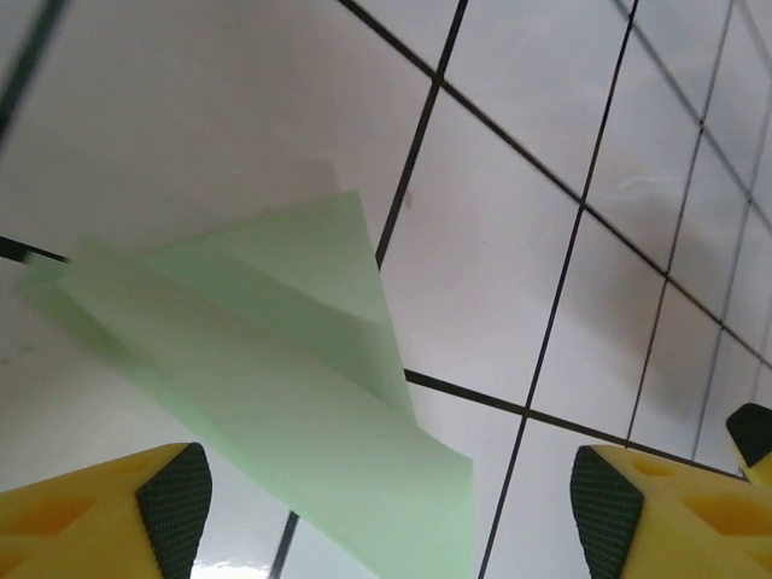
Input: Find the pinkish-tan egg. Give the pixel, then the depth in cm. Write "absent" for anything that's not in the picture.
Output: absent
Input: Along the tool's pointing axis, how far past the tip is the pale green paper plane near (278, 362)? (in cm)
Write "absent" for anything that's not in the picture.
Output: 4.5 centimetres.
